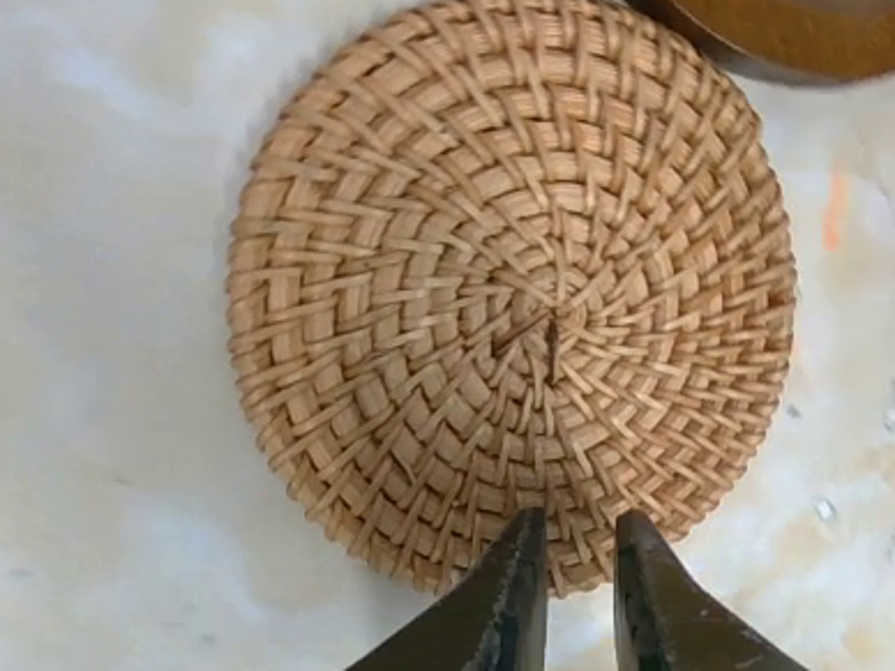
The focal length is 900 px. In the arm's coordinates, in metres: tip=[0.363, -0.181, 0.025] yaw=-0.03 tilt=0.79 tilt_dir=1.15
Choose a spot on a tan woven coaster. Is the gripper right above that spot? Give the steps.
Tan woven coaster: at (513, 257)
Going straight down, the gripper lands at: (569, 526)
Offset right in the picture ≈ -0.009 m
Offset up in the picture ≈ 0.045 m
Picture right, in the arm's axes = (cos(yaw), sin(yaw)) = (cos(-0.03), sin(-0.03)) = (1.000, -0.030)
Picture up, in the arm's axes = (-sin(yaw), cos(yaw)) = (0.030, 1.000)
Move = offset right * picture right + offset up * picture up = -0.009 * (1.000, -0.030) + 0.045 * (0.030, 1.000) = (-0.008, 0.045) m
Target = tip + move = (0.363, -0.181) + (-0.008, 0.045) = (0.355, -0.136) m
Distance to move = sqrt((-0.008)^2 + 0.045^2) = 0.046 m
Lined up (within 0.02 m)? 0.046 >= 0.02, so no
